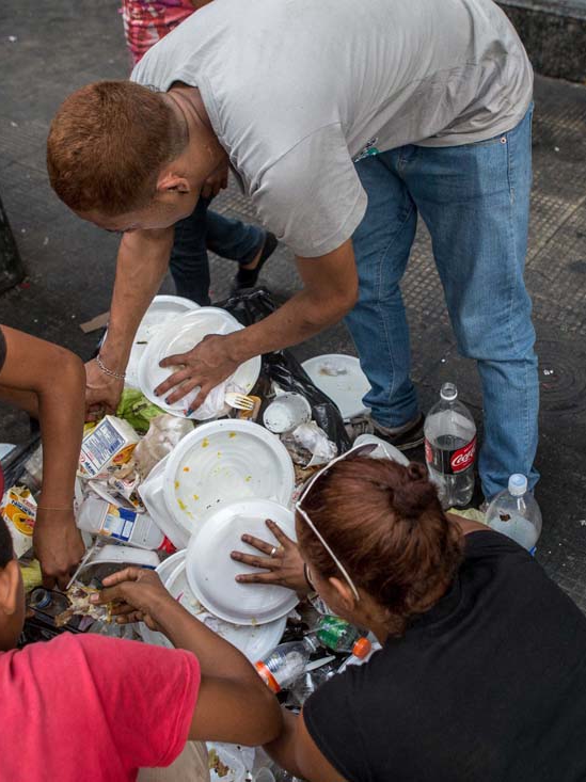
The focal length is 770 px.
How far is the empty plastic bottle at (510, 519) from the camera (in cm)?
273.8
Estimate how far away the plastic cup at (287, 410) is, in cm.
273.8
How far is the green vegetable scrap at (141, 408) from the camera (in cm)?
280.7
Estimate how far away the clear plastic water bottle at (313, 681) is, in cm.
224.2
